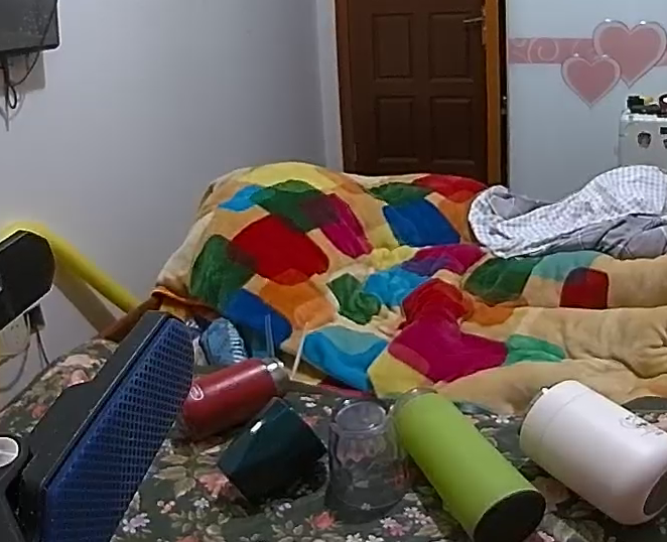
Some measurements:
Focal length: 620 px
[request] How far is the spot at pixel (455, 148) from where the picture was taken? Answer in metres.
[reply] approx. 3.064 metres
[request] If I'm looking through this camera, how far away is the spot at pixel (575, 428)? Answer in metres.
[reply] approx. 0.480 metres
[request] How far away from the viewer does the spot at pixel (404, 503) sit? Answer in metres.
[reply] approx. 0.537 metres
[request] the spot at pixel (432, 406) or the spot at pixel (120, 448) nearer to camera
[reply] the spot at pixel (120, 448)
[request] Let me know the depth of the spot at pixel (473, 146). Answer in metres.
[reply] approx. 3.023 metres
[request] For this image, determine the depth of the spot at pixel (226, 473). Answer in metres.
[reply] approx. 0.540 metres
